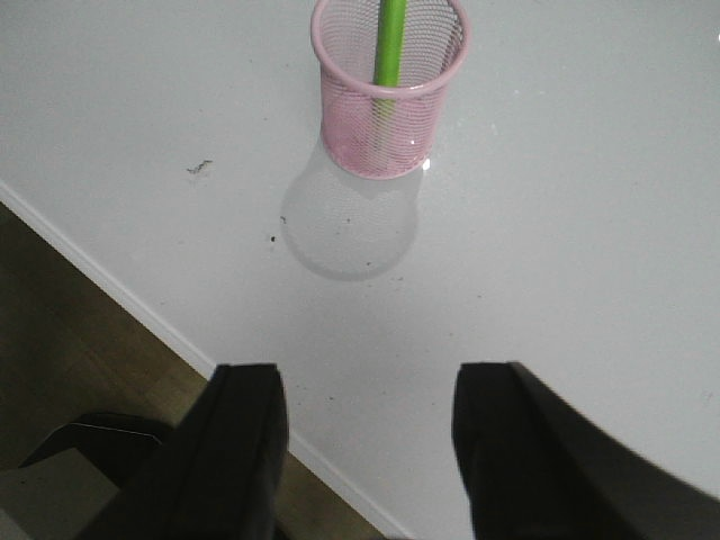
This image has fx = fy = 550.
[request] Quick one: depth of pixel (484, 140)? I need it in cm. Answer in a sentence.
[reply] From the lens, pixel (484, 140) is about 40.9 cm away.
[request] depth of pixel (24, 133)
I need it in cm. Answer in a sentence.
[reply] Relative to the camera, pixel (24, 133) sits at a depth of 38.7 cm.
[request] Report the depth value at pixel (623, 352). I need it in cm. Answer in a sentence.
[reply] The z-distance from the camera to pixel (623, 352) is 35.4 cm.
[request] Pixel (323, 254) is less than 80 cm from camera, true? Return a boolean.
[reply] True
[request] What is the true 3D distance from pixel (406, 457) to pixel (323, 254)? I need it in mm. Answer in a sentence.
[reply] The distance of pixel (406, 457) from pixel (323, 254) is about 135 mm.
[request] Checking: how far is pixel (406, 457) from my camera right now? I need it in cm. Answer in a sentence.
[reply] From the lens, pixel (406, 457) is about 32.1 cm away.
